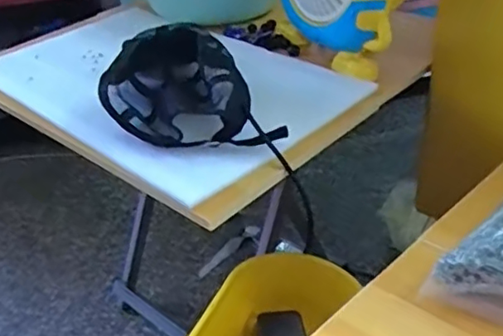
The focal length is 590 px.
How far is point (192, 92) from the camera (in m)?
0.657
